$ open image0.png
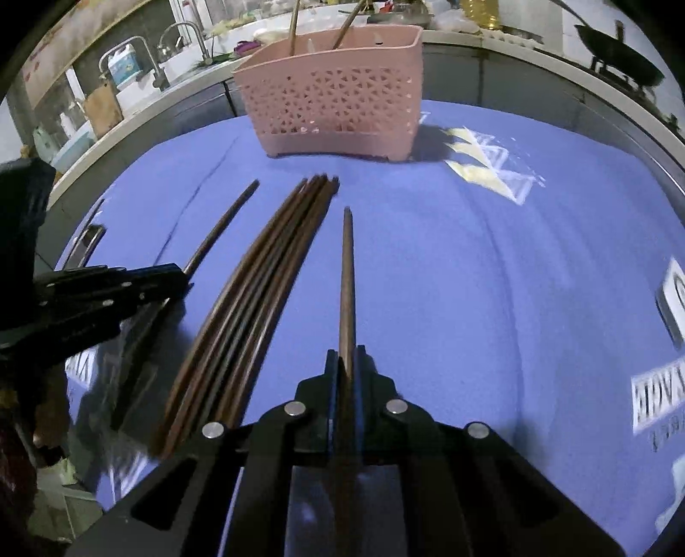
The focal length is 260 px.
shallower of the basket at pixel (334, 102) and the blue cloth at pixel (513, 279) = blue cloth
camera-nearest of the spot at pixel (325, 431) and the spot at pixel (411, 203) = spot at pixel (325, 431)
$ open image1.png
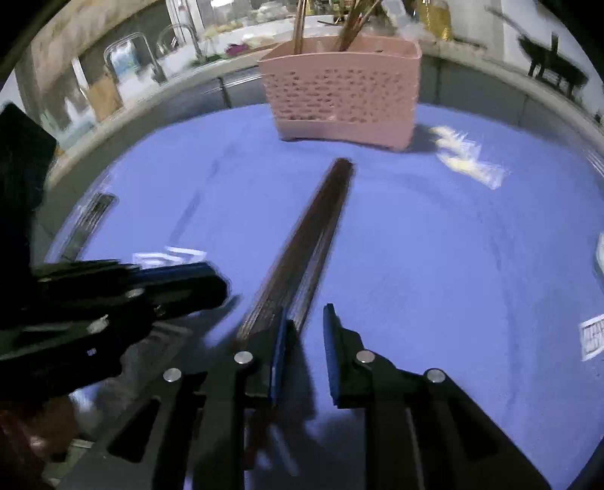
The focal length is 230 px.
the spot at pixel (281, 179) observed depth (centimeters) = 20.9
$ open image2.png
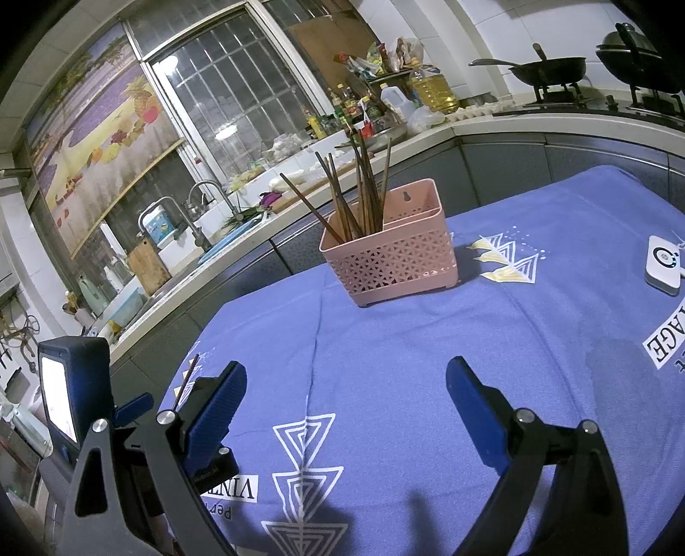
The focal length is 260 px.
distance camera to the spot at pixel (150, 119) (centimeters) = 87.3
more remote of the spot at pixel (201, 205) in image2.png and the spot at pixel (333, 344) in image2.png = spot at pixel (201, 205) in image2.png
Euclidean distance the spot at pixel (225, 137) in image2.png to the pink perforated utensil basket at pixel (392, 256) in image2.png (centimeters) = 139.4
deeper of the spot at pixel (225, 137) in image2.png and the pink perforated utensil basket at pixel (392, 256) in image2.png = spot at pixel (225, 137) in image2.png
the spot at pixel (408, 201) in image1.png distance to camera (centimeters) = 17.3
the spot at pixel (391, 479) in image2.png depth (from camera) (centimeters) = 18.4
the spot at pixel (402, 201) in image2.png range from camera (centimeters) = 35.6
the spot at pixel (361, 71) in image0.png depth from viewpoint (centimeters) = 14.2
